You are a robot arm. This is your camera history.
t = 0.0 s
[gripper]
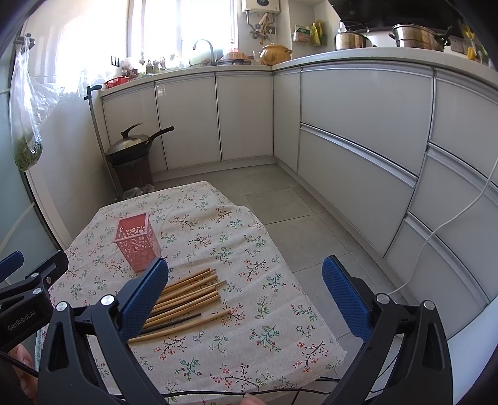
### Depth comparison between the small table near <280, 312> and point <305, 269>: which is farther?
point <305, 269>

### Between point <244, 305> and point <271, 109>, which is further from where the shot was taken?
point <271, 109>

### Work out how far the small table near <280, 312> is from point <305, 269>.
~42.0 centimeters

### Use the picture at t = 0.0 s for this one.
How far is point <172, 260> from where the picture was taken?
~39.5 centimeters

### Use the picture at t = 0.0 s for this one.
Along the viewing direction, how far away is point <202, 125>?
~120.6 centimeters

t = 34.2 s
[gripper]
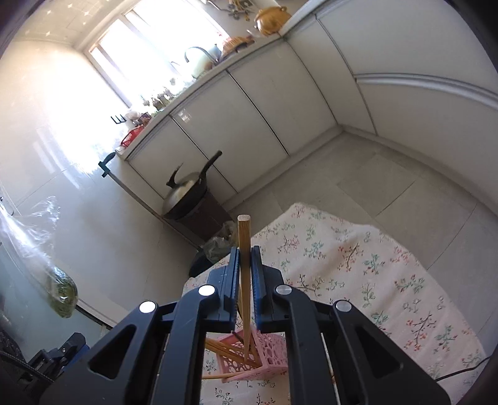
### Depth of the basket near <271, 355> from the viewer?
~20.5 centimeters

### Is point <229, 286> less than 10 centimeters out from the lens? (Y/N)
Y

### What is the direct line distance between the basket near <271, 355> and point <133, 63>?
~210.9 centimeters

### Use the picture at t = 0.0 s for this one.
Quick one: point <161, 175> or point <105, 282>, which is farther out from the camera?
point <161, 175>

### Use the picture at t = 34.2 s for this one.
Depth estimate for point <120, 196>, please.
~83.5 centimeters

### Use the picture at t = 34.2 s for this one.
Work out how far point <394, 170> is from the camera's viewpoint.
~65.3 centimeters

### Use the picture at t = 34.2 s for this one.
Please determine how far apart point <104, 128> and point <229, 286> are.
~138.6 centimeters

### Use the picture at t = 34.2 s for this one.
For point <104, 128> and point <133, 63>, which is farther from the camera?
point <133, 63>

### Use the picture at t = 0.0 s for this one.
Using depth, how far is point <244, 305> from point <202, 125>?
~119.2 centimeters

